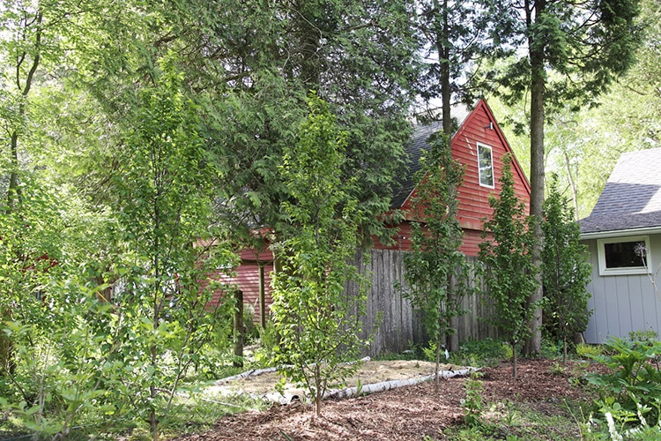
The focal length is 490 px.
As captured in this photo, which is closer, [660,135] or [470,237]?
[470,237]

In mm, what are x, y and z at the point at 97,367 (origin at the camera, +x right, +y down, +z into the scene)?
(-1352, 851, 2818)

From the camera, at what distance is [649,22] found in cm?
859

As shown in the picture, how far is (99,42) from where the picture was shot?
21.9 ft

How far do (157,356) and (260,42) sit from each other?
5809 mm

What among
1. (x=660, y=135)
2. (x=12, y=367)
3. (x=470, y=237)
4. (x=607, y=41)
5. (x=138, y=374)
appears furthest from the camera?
(x=660, y=135)

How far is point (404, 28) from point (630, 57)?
412cm

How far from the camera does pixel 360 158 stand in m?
8.30

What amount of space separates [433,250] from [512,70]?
493 cm

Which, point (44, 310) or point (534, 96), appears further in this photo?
point (534, 96)

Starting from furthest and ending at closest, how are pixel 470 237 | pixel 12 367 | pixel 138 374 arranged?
pixel 470 237 → pixel 12 367 → pixel 138 374

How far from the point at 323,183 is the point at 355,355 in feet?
5.68

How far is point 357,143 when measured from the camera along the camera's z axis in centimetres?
832

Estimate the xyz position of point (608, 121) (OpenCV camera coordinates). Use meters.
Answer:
(12.50, -4.46, 21.84)

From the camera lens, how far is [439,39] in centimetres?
939

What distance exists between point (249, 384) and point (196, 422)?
180cm

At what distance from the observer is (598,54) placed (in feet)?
30.0

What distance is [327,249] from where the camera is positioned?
466cm

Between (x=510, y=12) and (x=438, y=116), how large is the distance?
246cm

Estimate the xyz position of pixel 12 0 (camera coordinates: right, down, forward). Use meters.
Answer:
(-3.88, -2.68, 5.93)

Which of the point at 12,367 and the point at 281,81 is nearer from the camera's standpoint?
the point at 12,367

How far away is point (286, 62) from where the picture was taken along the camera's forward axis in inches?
329

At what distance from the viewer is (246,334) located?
461 inches
